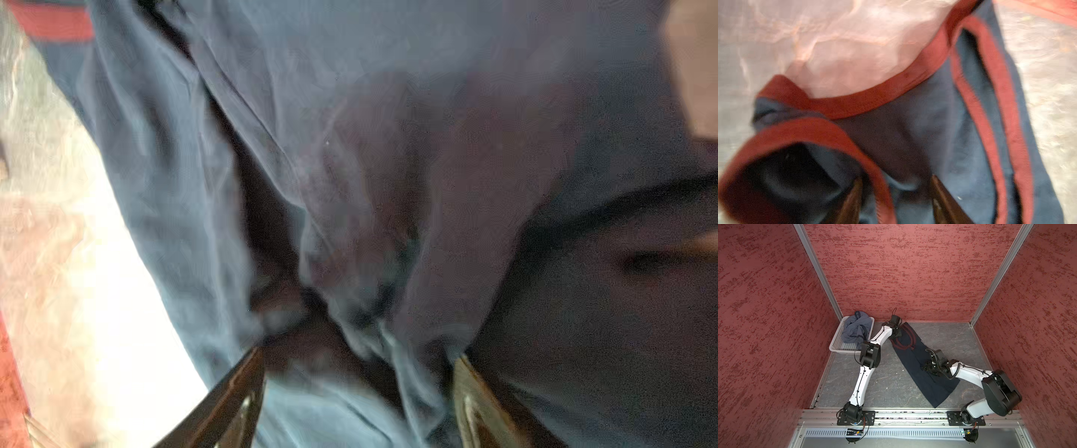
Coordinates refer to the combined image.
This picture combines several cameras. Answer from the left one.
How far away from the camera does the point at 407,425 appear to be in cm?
10.1

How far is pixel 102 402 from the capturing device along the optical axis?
29.5 cm

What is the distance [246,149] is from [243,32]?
4.8 cm

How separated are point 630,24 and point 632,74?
0.013m

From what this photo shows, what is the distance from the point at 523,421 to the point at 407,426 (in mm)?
52

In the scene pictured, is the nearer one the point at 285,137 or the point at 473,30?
the point at 473,30

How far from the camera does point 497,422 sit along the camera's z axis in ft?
0.216

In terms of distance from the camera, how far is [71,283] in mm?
280

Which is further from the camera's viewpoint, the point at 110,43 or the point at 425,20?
the point at 110,43

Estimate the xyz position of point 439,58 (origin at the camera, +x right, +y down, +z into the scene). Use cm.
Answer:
(3.0, -5.3, 8.8)

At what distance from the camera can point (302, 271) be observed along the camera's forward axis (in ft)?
0.360

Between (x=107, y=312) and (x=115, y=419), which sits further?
(x=115, y=419)

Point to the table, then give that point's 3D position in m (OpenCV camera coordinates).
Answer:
(76, 252), at (-0.287, 0.031, 0.260)

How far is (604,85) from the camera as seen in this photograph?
0.242 ft

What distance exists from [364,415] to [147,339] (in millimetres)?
220

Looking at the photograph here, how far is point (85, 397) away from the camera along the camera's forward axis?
316 millimetres

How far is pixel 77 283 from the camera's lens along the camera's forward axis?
0.893ft

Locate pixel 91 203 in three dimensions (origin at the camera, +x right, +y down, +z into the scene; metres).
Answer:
(-0.237, -0.014, 0.227)
